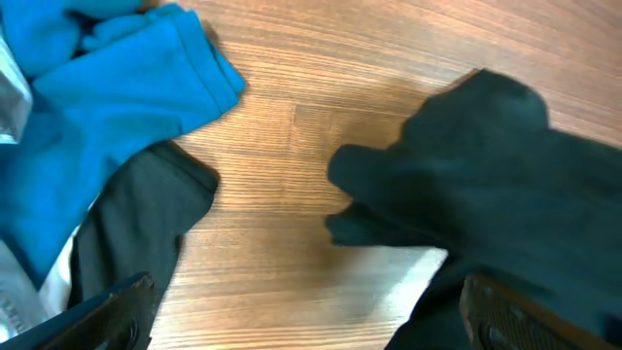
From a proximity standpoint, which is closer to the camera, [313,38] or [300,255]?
[313,38]

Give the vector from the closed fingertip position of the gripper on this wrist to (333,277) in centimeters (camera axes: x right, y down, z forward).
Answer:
(2.4, 7.3, 23.5)

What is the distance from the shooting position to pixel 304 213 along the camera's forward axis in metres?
0.308

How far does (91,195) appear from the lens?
21.2 cm

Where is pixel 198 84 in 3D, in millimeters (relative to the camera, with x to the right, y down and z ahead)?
(-86, -69, 238)

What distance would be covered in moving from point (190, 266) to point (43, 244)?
106mm

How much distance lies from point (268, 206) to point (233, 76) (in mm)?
118

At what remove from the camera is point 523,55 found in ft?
1.223

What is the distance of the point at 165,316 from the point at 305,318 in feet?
0.441

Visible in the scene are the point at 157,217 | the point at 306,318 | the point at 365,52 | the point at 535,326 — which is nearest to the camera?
the point at 535,326

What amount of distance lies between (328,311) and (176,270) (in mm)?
160

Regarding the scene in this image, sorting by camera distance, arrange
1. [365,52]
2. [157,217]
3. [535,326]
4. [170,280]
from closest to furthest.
1. [535,326]
2. [157,217]
3. [170,280]
4. [365,52]

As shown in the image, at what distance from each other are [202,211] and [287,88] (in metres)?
0.129

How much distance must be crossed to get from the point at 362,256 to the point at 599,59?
41.8cm

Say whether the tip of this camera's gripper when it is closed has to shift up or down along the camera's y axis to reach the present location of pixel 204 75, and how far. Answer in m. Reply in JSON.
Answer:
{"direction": "up", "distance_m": 0.110}

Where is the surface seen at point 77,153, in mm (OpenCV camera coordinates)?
(-160, -16, 213)

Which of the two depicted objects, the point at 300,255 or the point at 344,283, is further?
the point at 344,283

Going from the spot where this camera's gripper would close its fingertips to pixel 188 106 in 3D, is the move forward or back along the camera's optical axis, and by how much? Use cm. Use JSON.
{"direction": "forward", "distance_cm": 14.8}

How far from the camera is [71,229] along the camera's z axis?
21.4cm

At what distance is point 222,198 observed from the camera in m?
0.279

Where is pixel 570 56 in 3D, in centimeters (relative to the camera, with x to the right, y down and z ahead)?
(33.2, -15.3, 40.0)

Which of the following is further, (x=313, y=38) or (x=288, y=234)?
(x=288, y=234)

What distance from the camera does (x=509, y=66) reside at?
0.368 meters

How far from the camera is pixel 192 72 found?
0.233 m

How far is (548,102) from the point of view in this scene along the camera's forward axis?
400 millimetres

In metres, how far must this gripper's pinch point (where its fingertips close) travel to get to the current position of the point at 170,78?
0.197

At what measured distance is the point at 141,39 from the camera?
0.210 m
